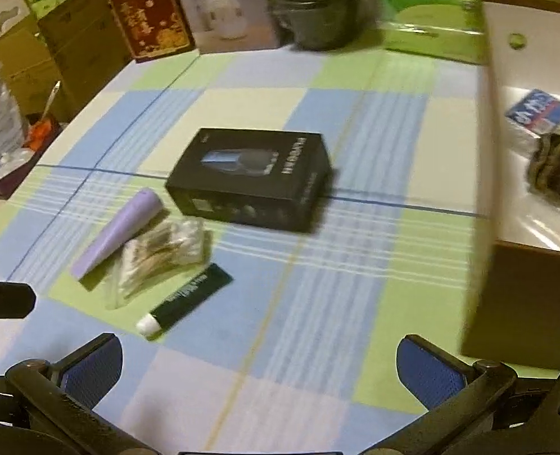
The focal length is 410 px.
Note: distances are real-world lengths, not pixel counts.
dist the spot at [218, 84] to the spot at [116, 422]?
17.6 inches
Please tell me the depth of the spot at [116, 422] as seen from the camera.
10.3 inches
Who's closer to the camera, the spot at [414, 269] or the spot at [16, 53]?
The spot at [414, 269]
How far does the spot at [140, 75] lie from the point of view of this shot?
25.0 inches
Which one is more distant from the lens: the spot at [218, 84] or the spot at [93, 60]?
The spot at [93, 60]
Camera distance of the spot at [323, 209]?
14.4 inches
